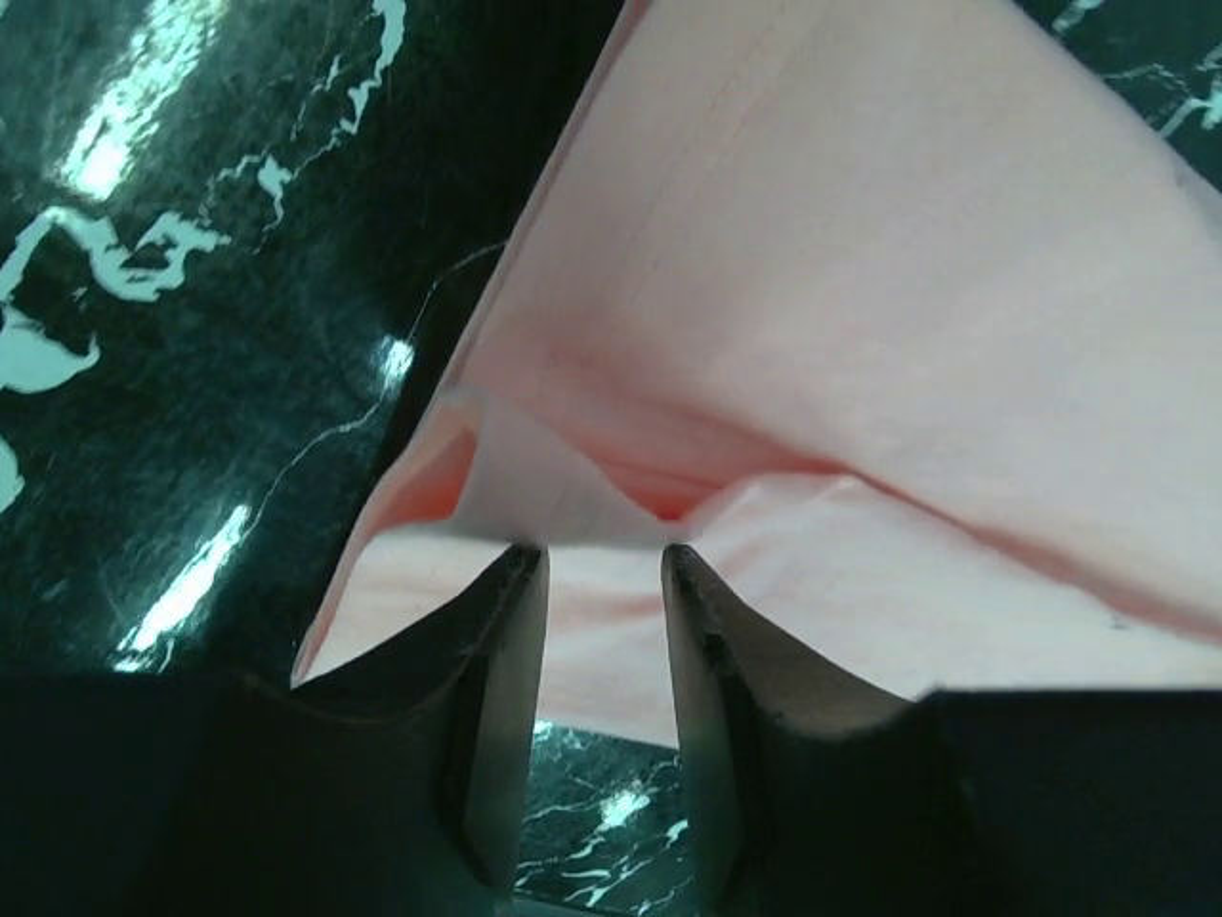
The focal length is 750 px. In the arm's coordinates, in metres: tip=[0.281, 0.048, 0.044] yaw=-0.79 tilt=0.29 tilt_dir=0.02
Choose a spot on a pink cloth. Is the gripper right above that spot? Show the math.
Pink cloth: pixel (850, 310)
Spot straight below the gripper: (578, 466)
Gap right in the picture ≈ 0.059 m
Gap up in the picture ≈ 0.036 m
Picture right, in the arm's axes = (cos(yaw), sin(yaw)) = (cos(-0.79), sin(-0.79)) = (0.704, -0.710)
Picture up, in the arm's axes = (-sin(yaw), cos(yaw)) = (0.710, 0.704)
Move = gap right × picture right + gap up × picture up = 0.059 × (0.704, -0.710) + 0.036 × (0.710, 0.704) = (0.067, -0.017) m
Target = tip + move = (0.281, 0.048) + (0.067, -0.017) = (0.348, 0.031) m
Distance to move = √(0.067² + (-0.017)²) = 0.069 m
Lined up (within 0.02 m)? 0.069 ≥ 0.02, so no
